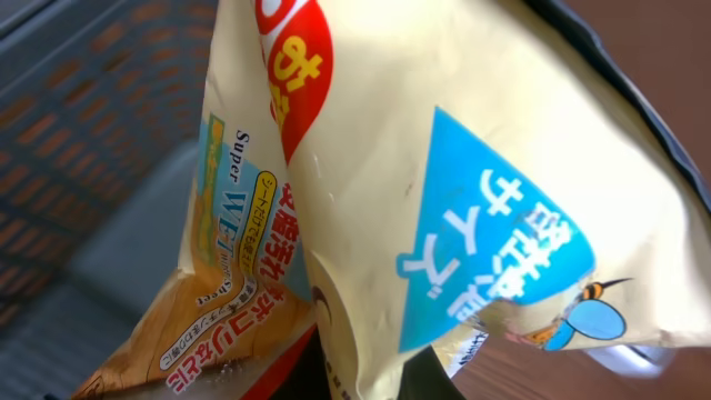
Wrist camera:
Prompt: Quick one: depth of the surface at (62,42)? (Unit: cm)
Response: approx. 25.7 cm

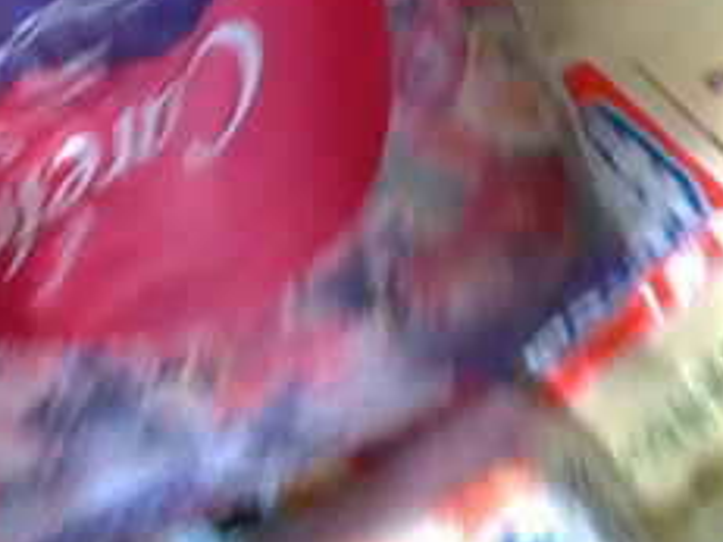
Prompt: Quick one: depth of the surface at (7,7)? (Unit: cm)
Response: approx. 16.1 cm

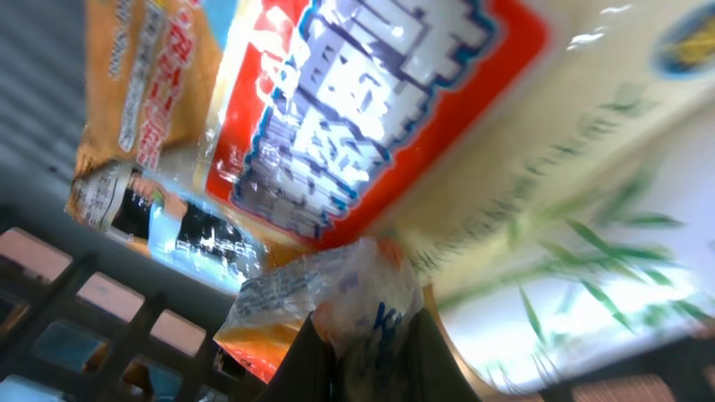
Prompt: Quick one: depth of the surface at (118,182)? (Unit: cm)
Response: approx. 12.0 cm

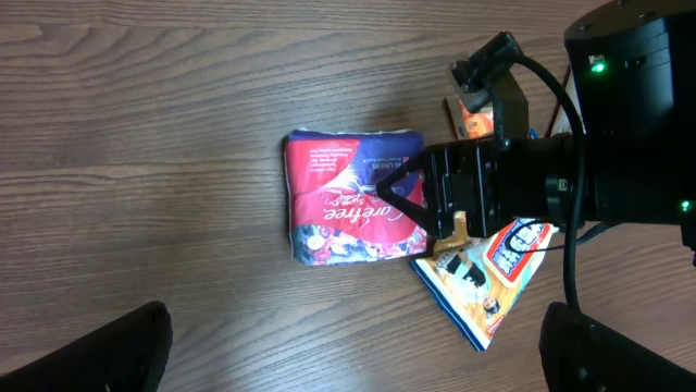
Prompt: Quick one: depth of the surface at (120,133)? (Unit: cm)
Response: approx. 32.0 cm

